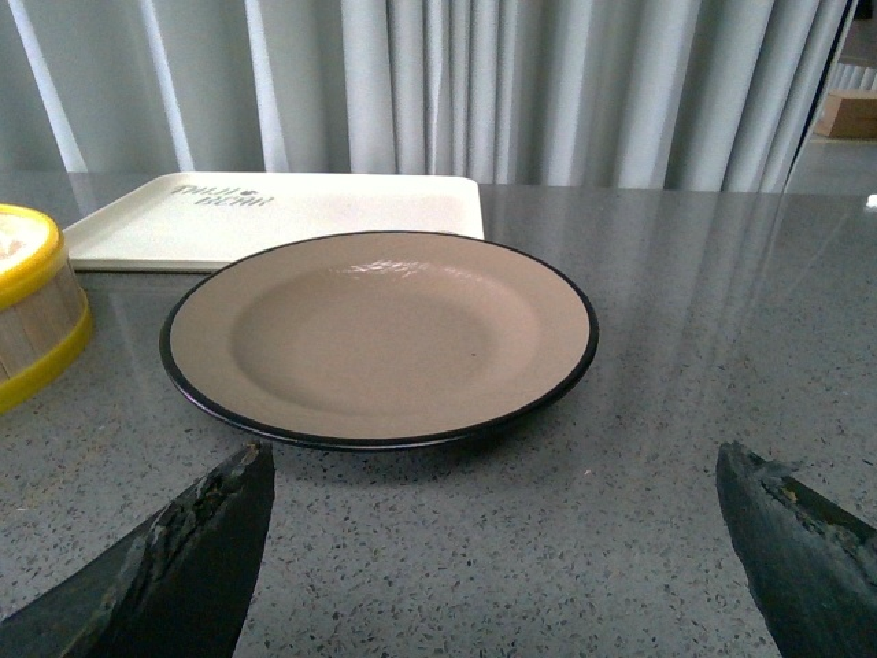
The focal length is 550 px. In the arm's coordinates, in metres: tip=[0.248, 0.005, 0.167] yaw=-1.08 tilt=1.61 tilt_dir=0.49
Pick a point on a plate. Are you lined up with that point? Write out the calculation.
Plate: at (378, 336)
Going straight down, the gripper lands: below the image
Error right in the image ≈ -0.047 m
Error up in the image ≈ 0.211 m
Image right, in the arm's axes = (cos(yaw), sin(yaw)) = (cos(-1.08), sin(-1.08)) = (0.471, -0.882)
Image up, in the arm's axes = (-sin(yaw), cos(yaw)) = (0.882, 0.471)
Move = error right * image right + error up * image up = -0.047 * (0.471, -0.882) + 0.211 * (0.882, 0.471) = (0.164, 0.141) m
Target = tip + move = (0.248, 0.005) + (0.164, 0.141) = (0.412, 0.146) m
Distance to move = sqrt(0.164^2 + 0.141^2) = 0.216 m
Lined up (within 0.02 m)? 0.216 >= 0.02, so no
